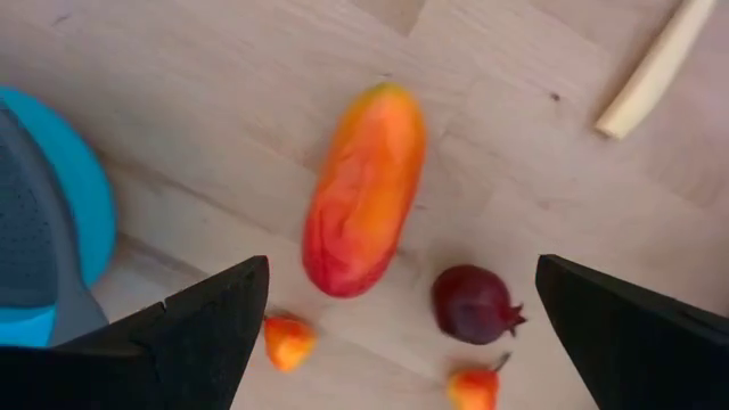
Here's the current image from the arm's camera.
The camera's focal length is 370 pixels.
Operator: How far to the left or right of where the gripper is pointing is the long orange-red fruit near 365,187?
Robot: 1.1 centimeters to the left
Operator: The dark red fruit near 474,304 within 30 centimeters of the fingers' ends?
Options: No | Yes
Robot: Yes
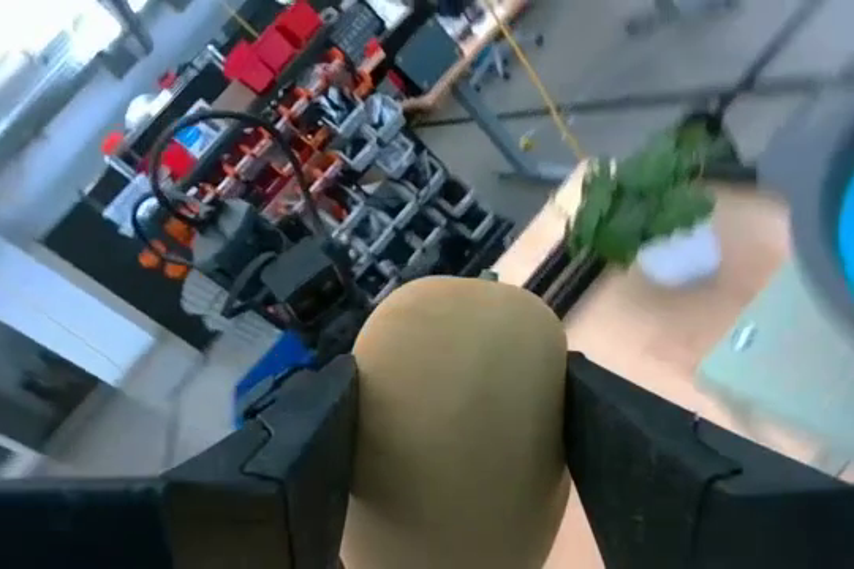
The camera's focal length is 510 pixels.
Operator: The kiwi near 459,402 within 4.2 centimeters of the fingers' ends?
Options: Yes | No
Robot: Yes
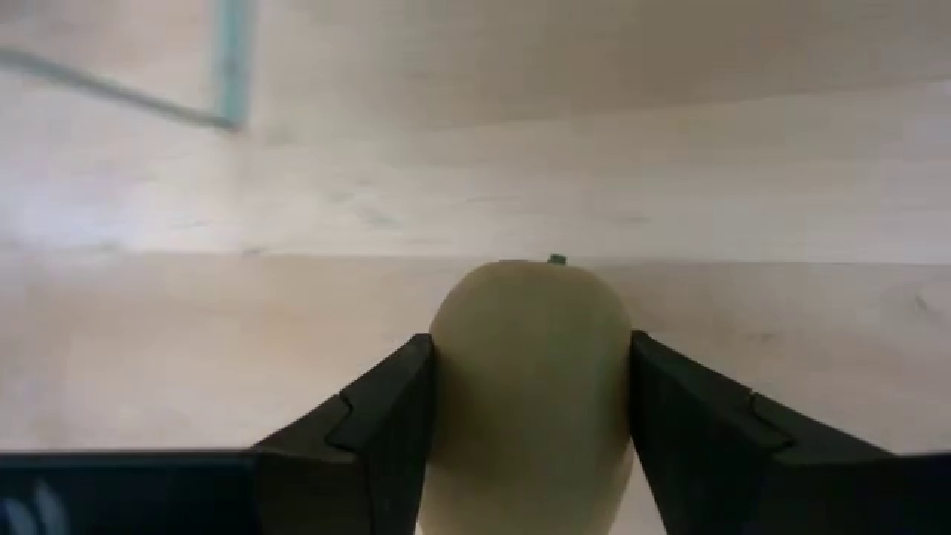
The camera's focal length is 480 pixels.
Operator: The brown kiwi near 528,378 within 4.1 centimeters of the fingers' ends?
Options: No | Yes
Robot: Yes
